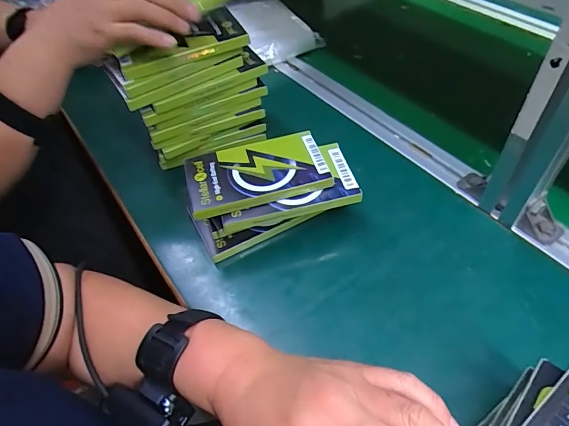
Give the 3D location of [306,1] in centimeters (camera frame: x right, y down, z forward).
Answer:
(5.3, -50.2, 95.6)

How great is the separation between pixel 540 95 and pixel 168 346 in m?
0.34

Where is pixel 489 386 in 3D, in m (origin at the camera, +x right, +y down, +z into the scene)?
(0.156, 0.132, 0.306)

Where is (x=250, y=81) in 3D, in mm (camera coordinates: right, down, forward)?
(-39, -149, 457)

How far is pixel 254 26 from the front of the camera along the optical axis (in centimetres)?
61.1

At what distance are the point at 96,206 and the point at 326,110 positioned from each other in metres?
0.41

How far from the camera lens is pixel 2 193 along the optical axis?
2.063 feet

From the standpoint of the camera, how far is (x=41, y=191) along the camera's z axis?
2.113 ft

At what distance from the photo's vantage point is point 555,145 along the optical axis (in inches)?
12.81

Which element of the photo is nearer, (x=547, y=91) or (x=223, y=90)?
(x=547, y=91)

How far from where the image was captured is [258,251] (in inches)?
16.56

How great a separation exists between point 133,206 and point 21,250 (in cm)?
19.5

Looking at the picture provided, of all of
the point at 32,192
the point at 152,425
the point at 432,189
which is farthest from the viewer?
the point at 32,192

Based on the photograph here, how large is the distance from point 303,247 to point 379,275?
0.09 metres

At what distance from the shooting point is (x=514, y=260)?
0.38m

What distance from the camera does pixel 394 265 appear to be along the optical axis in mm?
381

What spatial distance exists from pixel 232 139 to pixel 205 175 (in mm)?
115

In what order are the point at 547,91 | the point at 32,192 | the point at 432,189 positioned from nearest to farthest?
the point at 547,91, the point at 432,189, the point at 32,192

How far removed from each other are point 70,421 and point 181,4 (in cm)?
35.9

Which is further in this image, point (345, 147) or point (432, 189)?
point (345, 147)

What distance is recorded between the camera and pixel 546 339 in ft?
1.07

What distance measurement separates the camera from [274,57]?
596 mm
